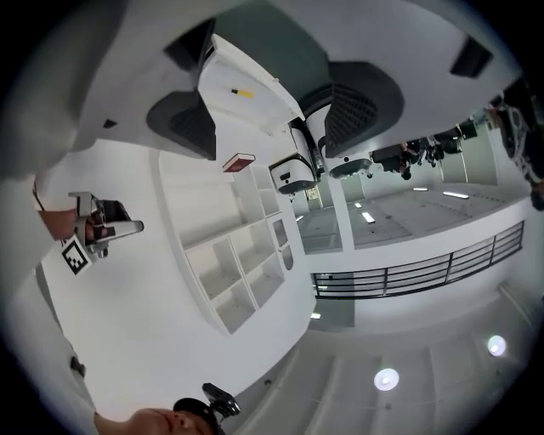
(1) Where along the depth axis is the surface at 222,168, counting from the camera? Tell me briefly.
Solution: Looks like 0.975 m.
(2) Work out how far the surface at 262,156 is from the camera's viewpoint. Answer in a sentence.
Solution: I'd say 0.990 m.
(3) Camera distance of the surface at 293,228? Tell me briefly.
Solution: About 2.307 m from the camera.
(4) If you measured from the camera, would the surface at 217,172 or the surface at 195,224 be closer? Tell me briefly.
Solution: The surface at 195,224, by the look of it.
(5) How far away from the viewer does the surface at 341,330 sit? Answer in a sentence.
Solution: The depth is 2.674 m.
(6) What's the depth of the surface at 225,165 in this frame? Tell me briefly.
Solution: Somewhere near 0.916 m.
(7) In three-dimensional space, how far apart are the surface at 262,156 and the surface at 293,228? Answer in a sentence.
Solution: That's roughly 1.559 m.
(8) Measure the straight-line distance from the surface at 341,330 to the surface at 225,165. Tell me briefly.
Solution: Roughly 4.613 m.
